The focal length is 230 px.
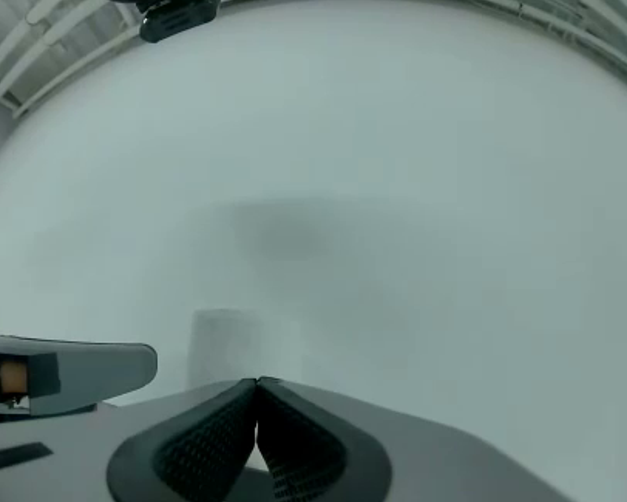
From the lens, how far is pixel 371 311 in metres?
0.236

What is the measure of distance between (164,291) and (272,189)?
0.633ft

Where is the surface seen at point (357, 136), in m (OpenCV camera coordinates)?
(0.068, -0.164, 0.326)

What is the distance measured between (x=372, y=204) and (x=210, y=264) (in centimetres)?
20.8

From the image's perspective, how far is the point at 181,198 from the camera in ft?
0.992

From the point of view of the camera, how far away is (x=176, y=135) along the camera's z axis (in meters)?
0.363

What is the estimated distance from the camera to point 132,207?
0.305 m

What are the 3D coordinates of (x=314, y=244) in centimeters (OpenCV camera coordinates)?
(0.1, -0.7, 26.5)

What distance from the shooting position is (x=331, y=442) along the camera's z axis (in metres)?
0.058

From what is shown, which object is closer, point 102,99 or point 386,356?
point 386,356

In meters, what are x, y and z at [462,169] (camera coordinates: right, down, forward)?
(0.208, -0.111, 0.302)

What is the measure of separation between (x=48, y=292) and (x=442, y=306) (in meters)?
0.608

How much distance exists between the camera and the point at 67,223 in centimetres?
30.6

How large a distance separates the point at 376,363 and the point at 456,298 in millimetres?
110

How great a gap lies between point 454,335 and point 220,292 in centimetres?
25.7

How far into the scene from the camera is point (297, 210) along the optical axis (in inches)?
11.10

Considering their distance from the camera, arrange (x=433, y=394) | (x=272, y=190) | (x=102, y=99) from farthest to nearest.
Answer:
(x=102, y=99)
(x=272, y=190)
(x=433, y=394)

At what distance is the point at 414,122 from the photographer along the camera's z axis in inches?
13.28

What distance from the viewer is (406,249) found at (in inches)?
10.21

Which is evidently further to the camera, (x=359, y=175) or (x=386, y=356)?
(x=359, y=175)

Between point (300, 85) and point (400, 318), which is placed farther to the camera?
point (300, 85)

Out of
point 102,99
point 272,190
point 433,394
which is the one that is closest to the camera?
point 433,394

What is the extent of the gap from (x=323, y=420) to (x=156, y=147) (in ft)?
1.587
